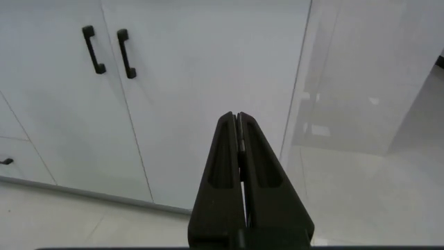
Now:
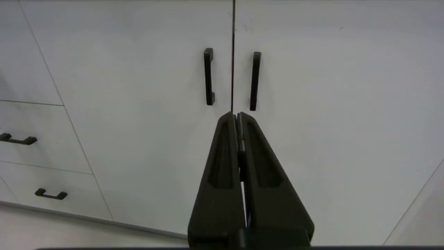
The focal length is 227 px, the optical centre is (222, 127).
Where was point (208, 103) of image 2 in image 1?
[98, 72]
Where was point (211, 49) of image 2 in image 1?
[90, 26]
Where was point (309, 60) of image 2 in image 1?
[162, 34]
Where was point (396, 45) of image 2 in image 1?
[222, 20]
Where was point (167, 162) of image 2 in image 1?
[84, 128]
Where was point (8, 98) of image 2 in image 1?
out of view
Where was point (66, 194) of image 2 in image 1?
[12, 160]
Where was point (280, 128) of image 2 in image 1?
[159, 94]
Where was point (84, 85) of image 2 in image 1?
[3, 58]
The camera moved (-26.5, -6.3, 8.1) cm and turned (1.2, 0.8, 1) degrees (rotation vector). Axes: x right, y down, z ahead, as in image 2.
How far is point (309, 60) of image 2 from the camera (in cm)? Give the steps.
Match in image 1: (162, 34)
Lens distortion: small
Corrected for the turn = (162, 34) rotated by (-1.2, -0.8, -1) degrees = (158, 40)
Parallax in x = 158 - 309 = -151 px
Pixels from centre = 158 - 222 = -64 px
Depth = (focal length * move right - pixels from centre * move ahead) / parallax = (227 * (-26.5) - (-64) * 8.1) / (-151) = (-6015.5 - (-518.4)) / (-151) = -5497.1 / (-151) = 36.4 cm
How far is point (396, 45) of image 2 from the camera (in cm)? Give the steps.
Match in image 1: (222, 20)
Lens distortion: small
Corrected for the turn = (222, 20) rotated by (-1.2, -0.8, -1) degrees = (217, 26)
Parallax in x = 217 - 396 = -179 px
Pixels from centre = 217 - 222 = -5 px
Depth = (focal length * move right - pixels from centre * move ahead) / parallax = (227 * (-26.5) - (-5) * 8.1) / (-179) = (-6015.5 - (-40.5)) / (-179) = -5975 / (-179) = 33.4 cm
